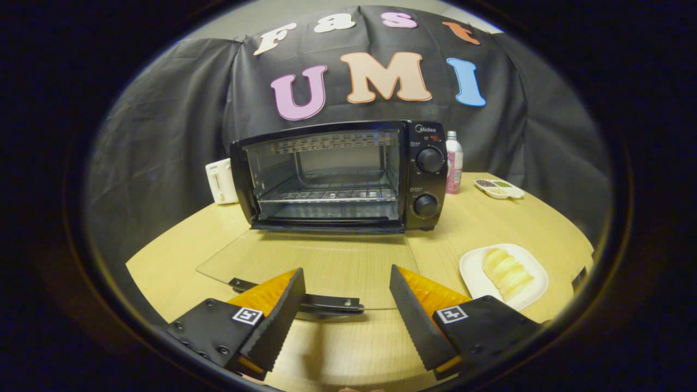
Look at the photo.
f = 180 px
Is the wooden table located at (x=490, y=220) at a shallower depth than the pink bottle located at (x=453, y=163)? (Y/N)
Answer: Y
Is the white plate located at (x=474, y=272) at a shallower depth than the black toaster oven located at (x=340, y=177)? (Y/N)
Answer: Y
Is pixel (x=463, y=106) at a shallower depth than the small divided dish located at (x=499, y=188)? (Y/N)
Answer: N
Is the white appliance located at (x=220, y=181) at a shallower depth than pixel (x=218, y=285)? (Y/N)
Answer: N
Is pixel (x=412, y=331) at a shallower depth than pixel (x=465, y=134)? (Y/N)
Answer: Y
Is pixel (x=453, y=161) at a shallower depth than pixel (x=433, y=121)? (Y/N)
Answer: N
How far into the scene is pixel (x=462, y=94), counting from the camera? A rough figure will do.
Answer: around 50 centimeters
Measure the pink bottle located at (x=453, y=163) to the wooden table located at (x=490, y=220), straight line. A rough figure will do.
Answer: around 21 centimeters
